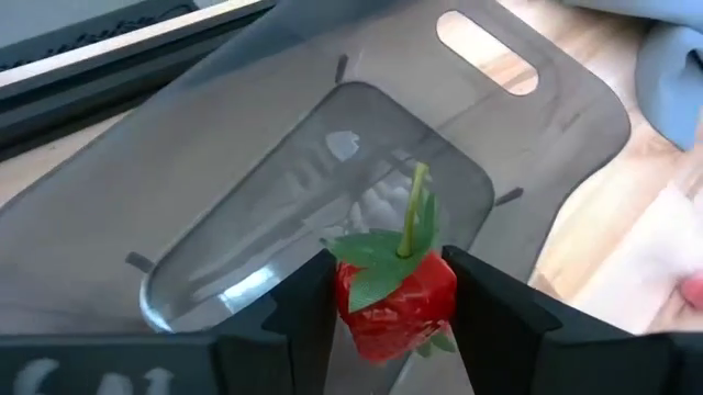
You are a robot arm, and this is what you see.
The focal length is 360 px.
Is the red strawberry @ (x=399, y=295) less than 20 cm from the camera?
Yep.
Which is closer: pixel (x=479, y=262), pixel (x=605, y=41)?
Pixel (x=479, y=262).
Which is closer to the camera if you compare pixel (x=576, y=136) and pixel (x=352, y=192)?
Pixel (x=576, y=136).
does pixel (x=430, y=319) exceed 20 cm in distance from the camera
Nope.
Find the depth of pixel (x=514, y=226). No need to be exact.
Around 22 cm.
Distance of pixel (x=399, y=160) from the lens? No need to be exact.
Around 21 cm.
